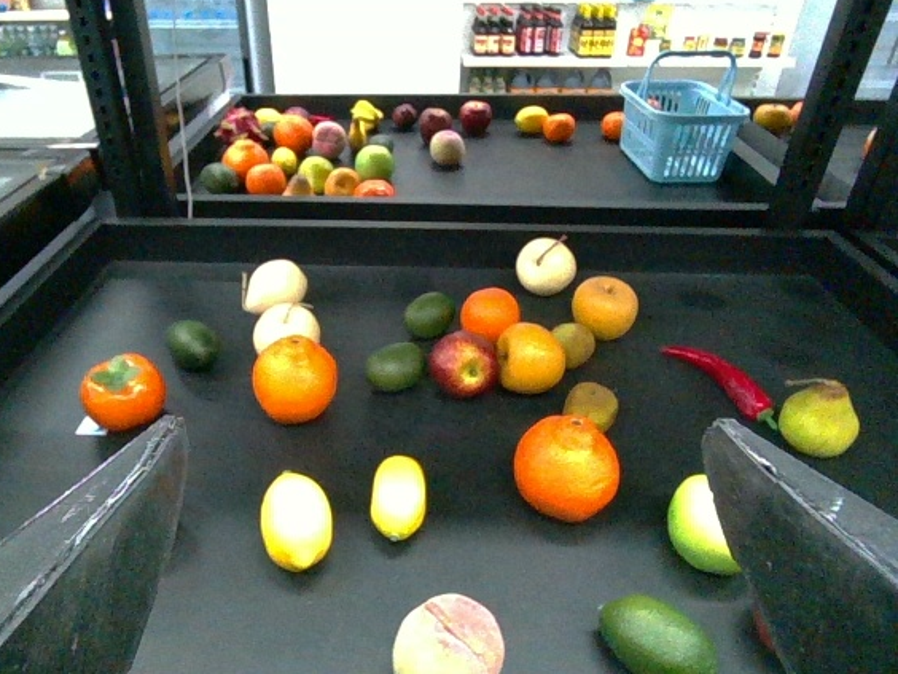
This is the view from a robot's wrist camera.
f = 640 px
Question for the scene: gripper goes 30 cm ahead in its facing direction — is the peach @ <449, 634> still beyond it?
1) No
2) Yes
1) No
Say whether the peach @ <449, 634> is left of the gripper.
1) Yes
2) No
2) No
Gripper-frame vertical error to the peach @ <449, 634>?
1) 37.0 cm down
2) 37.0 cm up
1) 37.0 cm down
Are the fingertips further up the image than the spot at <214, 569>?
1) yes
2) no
1) yes
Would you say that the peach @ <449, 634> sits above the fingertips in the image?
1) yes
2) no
2) no
